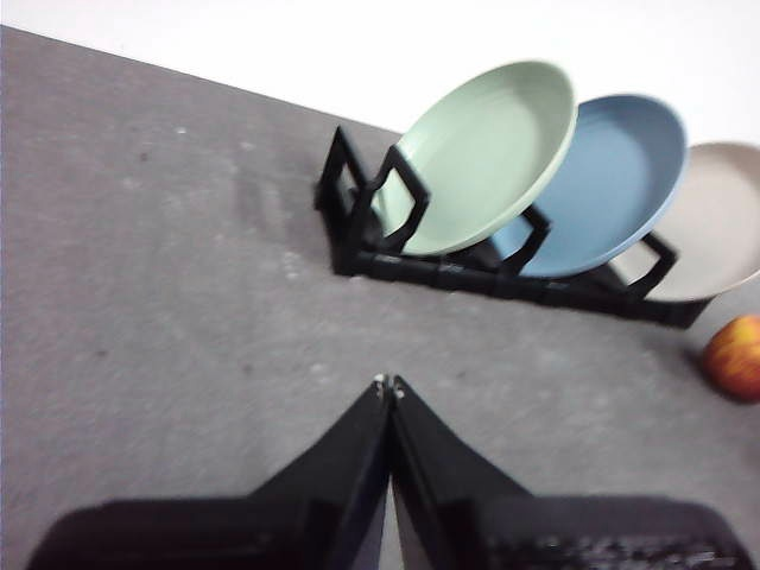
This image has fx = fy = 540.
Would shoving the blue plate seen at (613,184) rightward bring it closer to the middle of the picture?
no
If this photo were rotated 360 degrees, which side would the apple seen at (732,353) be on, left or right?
right
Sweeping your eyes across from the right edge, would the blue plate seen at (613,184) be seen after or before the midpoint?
before
